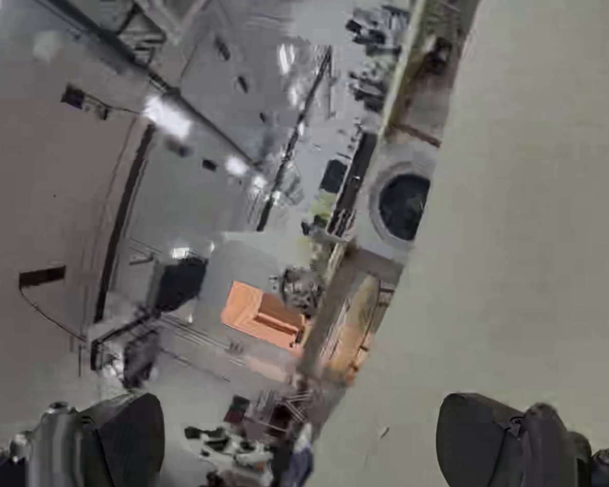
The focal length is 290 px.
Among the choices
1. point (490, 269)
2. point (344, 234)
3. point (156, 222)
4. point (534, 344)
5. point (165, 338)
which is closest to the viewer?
point (534, 344)

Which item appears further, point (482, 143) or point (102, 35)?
point (102, 35)

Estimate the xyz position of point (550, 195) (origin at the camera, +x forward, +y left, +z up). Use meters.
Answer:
(0.321, -0.354, 0.074)

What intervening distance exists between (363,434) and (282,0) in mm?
7885

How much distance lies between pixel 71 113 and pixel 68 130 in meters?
0.284

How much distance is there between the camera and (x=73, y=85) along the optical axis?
3308 millimetres

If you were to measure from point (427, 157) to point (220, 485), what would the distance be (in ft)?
15.827

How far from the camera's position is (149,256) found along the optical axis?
24.247 feet

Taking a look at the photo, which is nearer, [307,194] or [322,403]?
[322,403]

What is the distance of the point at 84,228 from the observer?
15.334 ft

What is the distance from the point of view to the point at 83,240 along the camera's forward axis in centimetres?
471.8

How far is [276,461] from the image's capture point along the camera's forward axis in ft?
9.501

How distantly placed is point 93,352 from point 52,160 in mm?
3266

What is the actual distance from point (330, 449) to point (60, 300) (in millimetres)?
6161

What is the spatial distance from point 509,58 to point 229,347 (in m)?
6.798

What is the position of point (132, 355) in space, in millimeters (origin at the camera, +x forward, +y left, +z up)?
(4752, 3331, -2143)

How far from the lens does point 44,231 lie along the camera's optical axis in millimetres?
3734

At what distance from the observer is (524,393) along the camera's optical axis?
0.246 meters

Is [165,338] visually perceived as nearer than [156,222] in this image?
Yes

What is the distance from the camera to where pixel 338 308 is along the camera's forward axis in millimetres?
1622

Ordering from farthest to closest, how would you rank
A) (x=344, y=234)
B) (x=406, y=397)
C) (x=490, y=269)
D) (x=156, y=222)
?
1. (x=156, y=222)
2. (x=344, y=234)
3. (x=406, y=397)
4. (x=490, y=269)

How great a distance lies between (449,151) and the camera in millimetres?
840

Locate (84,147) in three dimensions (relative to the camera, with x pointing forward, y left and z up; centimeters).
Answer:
(406.7, 387.0, 177.9)
